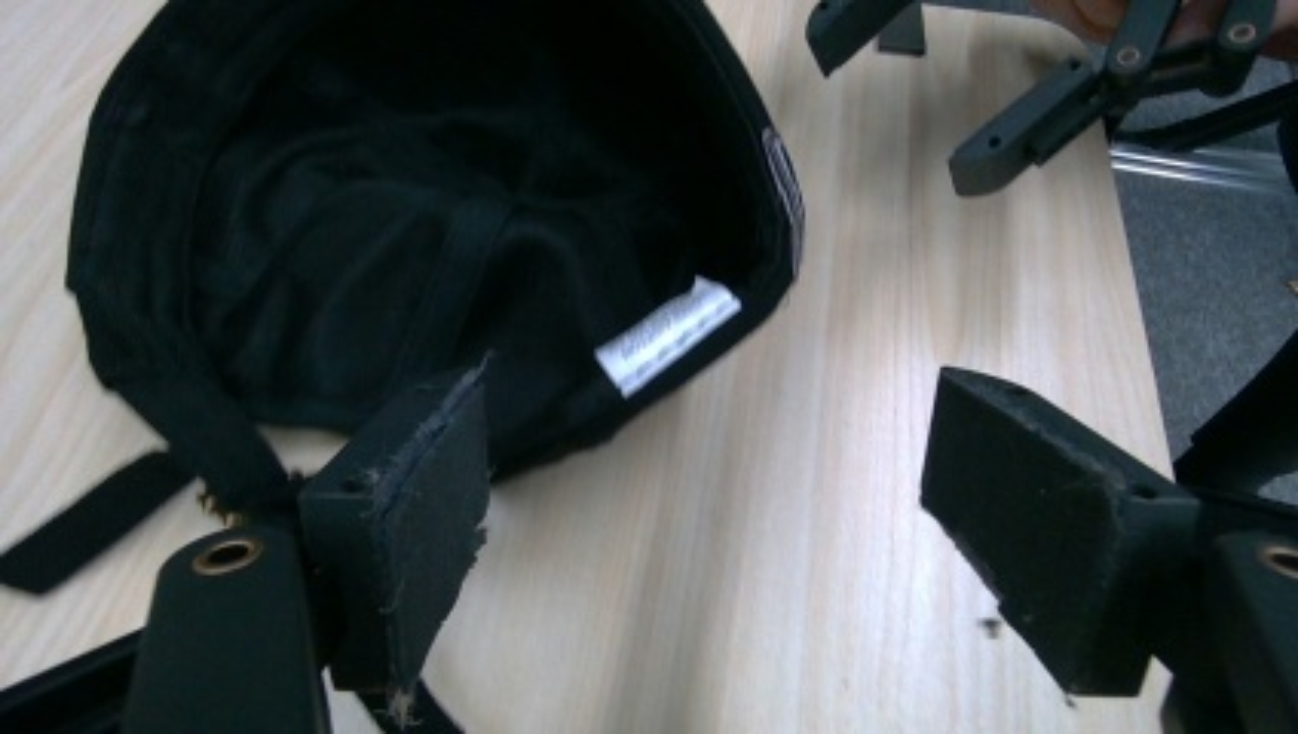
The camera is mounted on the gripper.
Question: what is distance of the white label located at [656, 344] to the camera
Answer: 14.4 centimetres

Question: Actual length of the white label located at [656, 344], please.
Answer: 3.2 centimetres

